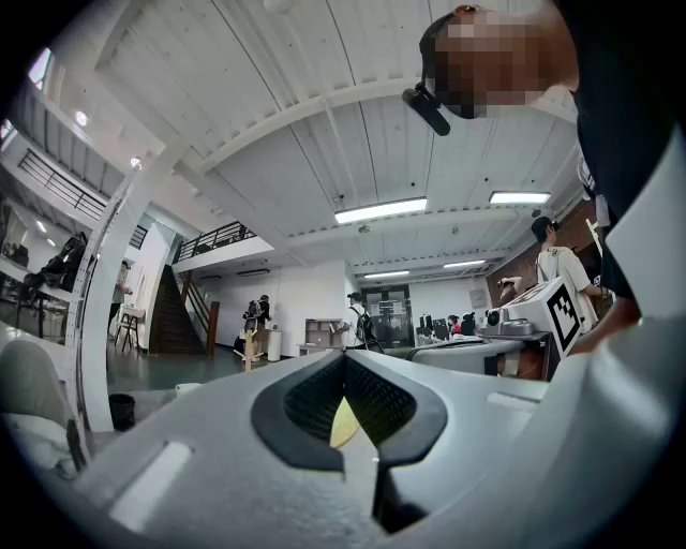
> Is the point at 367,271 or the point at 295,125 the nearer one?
the point at 295,125
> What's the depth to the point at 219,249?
approximately 4.10 metres
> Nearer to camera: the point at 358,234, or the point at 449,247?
the point at 358,234
